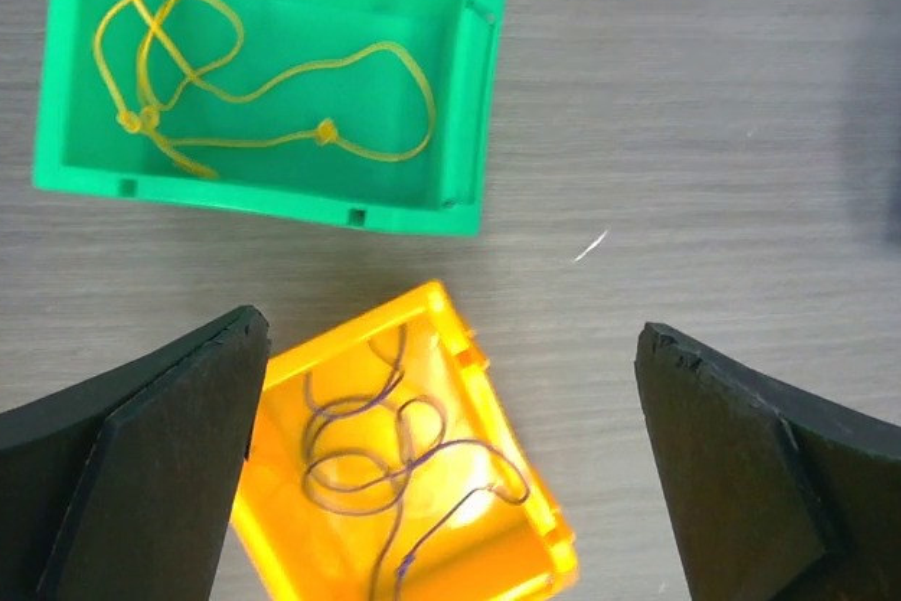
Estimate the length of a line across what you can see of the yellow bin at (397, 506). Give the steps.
Physical span ≈ 11.8 cm
Edges: (251, 556), (509, 429)
Apparent span = √((509 - 251)² + (556 - 429)²) = 288 px
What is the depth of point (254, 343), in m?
0.141
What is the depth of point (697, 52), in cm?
34.4
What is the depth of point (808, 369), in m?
0.362
